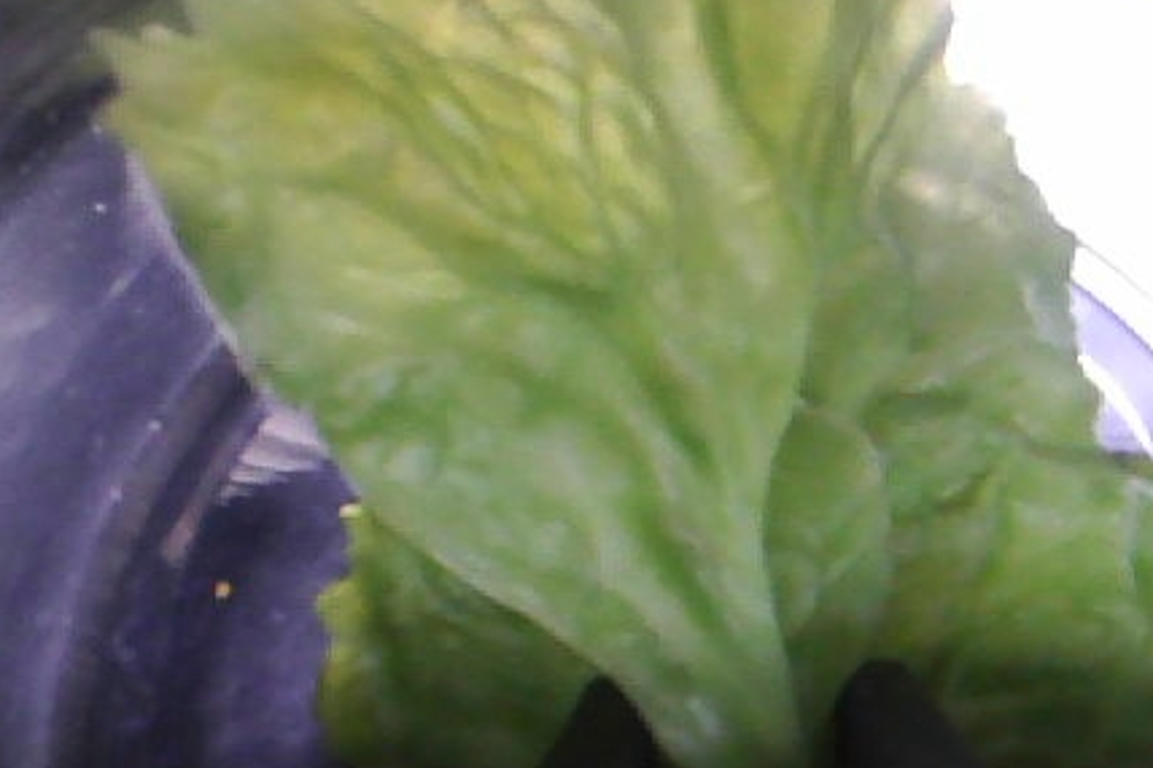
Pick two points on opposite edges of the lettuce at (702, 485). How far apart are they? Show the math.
Real size ≈ 6.8 cm
Edges: (324, 614), (1080, 358)
Apparent size = √((1080 − 324)² + (614 − 358)²) = 798 px
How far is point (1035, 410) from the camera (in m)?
0.111
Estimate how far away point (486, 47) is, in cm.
10.0
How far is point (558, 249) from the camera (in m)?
0.101
